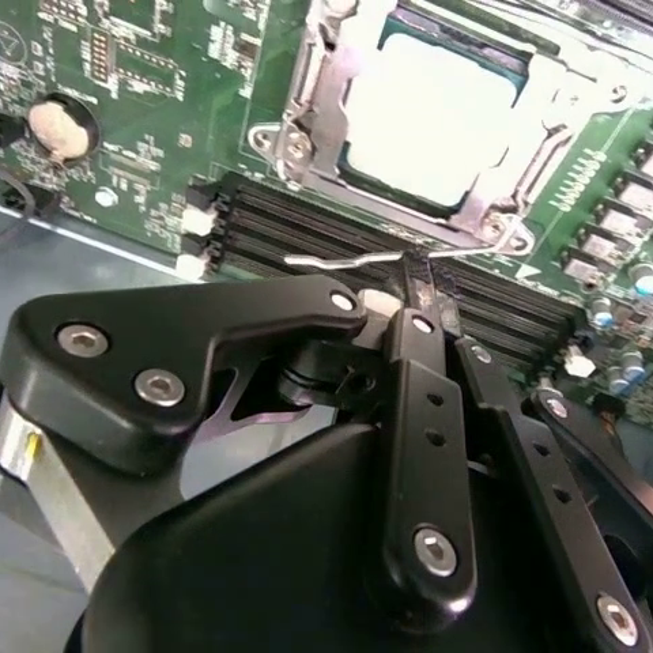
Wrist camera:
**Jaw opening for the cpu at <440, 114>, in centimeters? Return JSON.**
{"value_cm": 4.8}

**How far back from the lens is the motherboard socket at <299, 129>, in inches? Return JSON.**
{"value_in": 6.6}

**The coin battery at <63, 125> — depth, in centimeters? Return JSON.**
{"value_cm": 17.8}

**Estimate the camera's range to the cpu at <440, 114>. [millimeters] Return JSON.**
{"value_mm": 156}

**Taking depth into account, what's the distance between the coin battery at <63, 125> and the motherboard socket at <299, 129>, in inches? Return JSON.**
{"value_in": 3.2}

